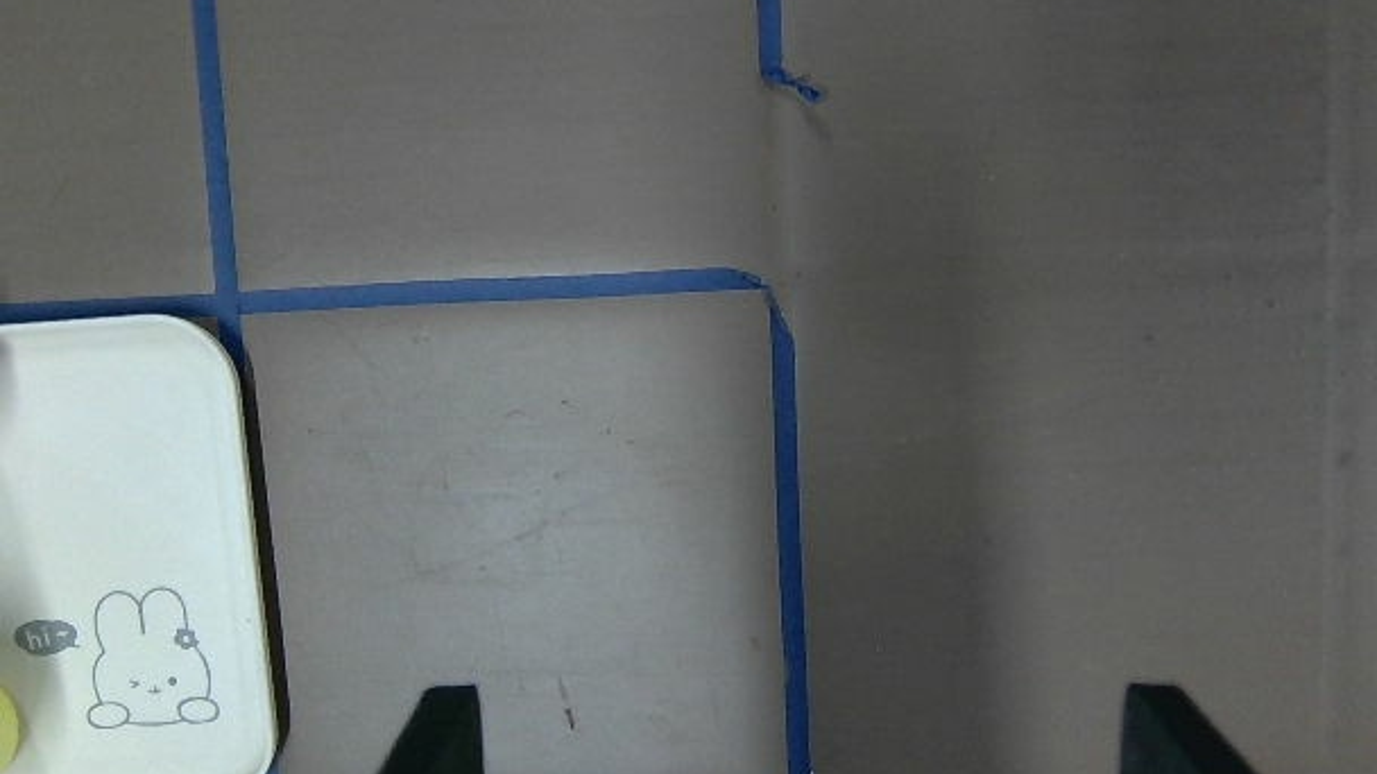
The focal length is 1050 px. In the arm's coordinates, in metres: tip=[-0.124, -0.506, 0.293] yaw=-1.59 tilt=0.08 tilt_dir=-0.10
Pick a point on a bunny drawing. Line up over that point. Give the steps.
Bunny drawing: at (152, 675)
Going straight down, the gripper lands at: (761, 436)
Gap right in the image ≈ -0.275 m
Gap up in the image ≈ -0.101 m
Image right, in the arm's axes = (cos(yaw), sin(yaw)) = (cos(-1.59), sin(-1.59)) = (-0.019, -1.000)
Image up, in the arm's axes = (-sin(yaw), cos(yaw)) = (1.000, -0.019)
Move = gap right × image right + gap up × image up = -0.275 × (-0.019, -1.000) + (-0.101) × (1.000, -0.019) = (-0.096, 0.277) m
New position = tip + move = (-0.124, -0.506) + (-0.096, 0.277) = (-0.220, -0.229) m
Length of the move = √((-0.096)² + 0.277²) = 0.293 m
Lined up before the move (within 0.02 m)? 0.293 ≥ 0.02, so no
